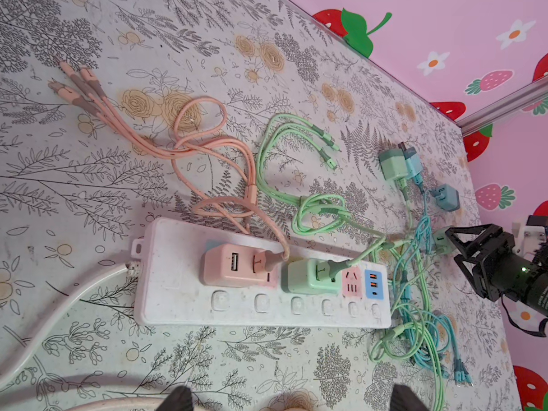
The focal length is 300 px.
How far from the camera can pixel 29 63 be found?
262mm

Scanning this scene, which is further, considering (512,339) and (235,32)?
(512,339)

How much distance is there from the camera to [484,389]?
0.520 metres

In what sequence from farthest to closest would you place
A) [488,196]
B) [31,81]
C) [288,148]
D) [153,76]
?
[488,196]
[288,148]
[153,76]
[31,81]

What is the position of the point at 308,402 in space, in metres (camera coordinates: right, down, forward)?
(0.038, 0.198, 0.310)

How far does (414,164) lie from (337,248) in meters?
0.247

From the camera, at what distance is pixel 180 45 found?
35.0 centimetres

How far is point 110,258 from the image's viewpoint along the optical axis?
0.250m

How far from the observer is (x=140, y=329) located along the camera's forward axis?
0.246 m

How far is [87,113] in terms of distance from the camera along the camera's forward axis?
27.5cm

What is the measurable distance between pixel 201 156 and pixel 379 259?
0.293 metres

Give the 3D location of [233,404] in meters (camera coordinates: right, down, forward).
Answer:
(-0.036, 0.170, 0.268)

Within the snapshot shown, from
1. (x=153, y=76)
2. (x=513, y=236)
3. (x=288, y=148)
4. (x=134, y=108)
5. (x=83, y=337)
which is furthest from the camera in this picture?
(x=513, y=236)

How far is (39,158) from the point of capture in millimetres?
245

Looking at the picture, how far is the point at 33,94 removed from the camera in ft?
0.841

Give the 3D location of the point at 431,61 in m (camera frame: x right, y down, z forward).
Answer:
(0.337, -0.285, 0.645)

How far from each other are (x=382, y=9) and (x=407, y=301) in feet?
1.534

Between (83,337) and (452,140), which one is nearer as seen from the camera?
(83,337)

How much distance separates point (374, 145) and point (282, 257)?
370 millimetres

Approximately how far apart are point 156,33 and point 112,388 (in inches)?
12.35

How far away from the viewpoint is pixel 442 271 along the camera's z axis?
54.4 cm

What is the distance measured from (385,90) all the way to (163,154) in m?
0.490
